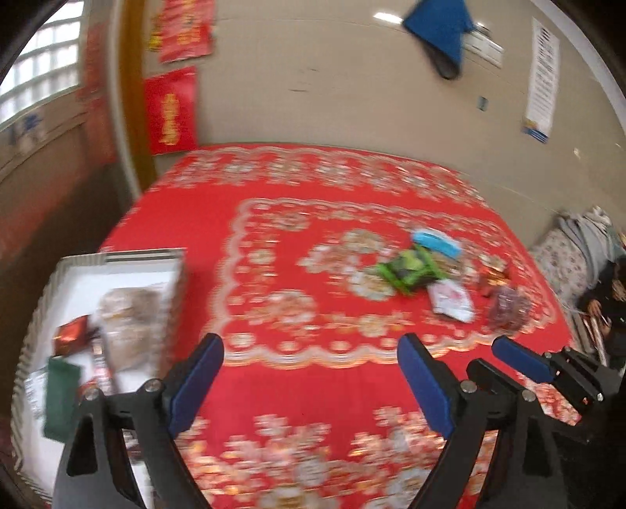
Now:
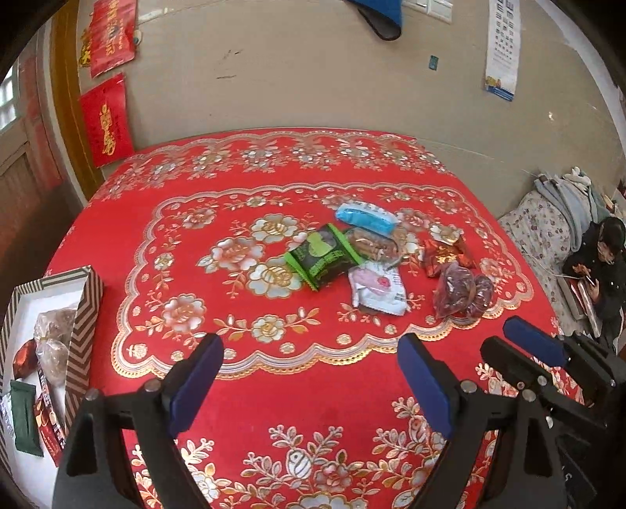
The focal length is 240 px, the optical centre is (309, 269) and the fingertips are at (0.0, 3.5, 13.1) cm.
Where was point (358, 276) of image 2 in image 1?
[440, 288]
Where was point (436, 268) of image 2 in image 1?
[488, 289]
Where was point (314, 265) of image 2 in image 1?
[407, 276]
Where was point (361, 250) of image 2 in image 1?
[441, 269]
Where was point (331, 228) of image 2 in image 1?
[417, 247]
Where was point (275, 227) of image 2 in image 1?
[365, 241]
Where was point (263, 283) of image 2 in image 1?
[362, 287]
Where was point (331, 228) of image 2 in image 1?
[417, 248]
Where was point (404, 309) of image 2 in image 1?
[471, 318]
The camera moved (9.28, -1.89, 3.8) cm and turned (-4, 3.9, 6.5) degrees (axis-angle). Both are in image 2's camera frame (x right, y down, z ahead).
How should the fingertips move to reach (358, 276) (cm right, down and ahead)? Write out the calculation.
In image 1: (440, 288)
Lens distortion: too large to triangulate
Depth by eye ≈ 23.3 cm
Right of the camera = (x - centre x) * depth / focal length = (358 - 309) * 23.3 / 240 = 4.8 cm
Down from the camera = (y - centre y) * depth / focal length = (276 - 269) * 23.3 / 240 = 0.7 cm
Offset = (right, down, depth) - fingertips = (4.8, 0.7, 23.3) - (0.0, 3.5, 13.1) = (4.8, -2.8, 10.2) cm
Between the fingers? no
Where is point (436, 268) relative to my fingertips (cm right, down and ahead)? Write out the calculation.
In image 1: (488, 289)
Lens distortion: too large to triangulate
Depth by eye ≈ 25.9 cm
Right of the camera ≈ 15.2 cm
Down from the camera ≈ -0.1 cm
Offset = (right, down, depth) - fingertips = (15.2, -0.1, 25.9) - (0.0, 3.5, 13.1) = (15.2, -3.6, 12.8) cm
Between the fingers? no
